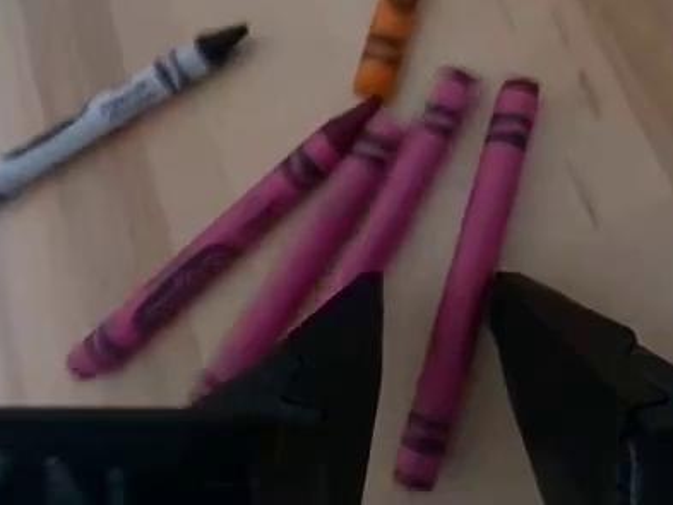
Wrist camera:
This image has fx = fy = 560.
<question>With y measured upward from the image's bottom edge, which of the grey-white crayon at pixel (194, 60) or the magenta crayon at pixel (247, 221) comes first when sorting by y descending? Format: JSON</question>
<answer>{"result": "the grey-white crayon"}</answer>
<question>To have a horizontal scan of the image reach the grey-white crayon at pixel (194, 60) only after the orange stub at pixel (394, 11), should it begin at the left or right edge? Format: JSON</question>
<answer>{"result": "right"}</answer>
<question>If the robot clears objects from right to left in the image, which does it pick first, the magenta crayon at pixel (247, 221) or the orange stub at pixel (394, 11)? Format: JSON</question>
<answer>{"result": "the orange stub"}</answer>
